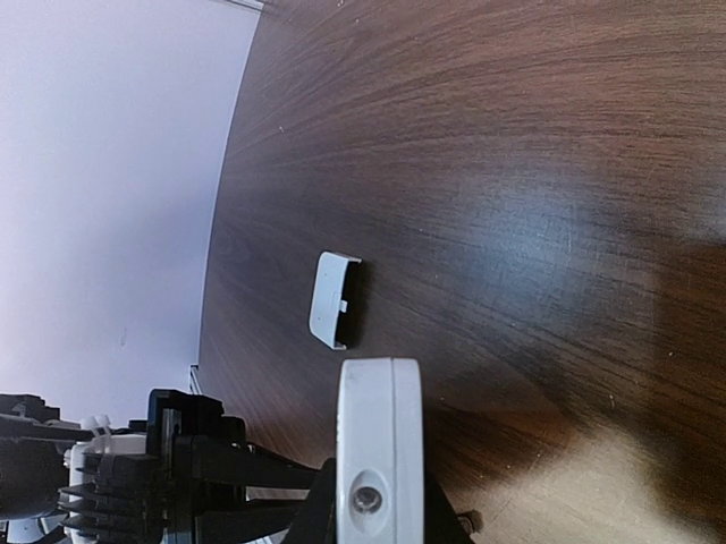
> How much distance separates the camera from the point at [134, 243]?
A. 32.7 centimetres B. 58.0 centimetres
B. 58.0 centimetres
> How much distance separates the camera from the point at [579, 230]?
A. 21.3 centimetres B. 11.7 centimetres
B. 11.7 centimetres
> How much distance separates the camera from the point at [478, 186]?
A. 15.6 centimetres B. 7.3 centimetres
A. 15.6 centimetres
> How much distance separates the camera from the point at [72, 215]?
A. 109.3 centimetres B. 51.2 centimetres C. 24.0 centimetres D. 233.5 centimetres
B. 51.2 centimetres
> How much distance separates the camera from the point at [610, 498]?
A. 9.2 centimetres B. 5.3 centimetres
A. 9.2 centimetres
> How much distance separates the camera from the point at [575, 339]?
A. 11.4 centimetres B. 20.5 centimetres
A. 11.4 centimetres
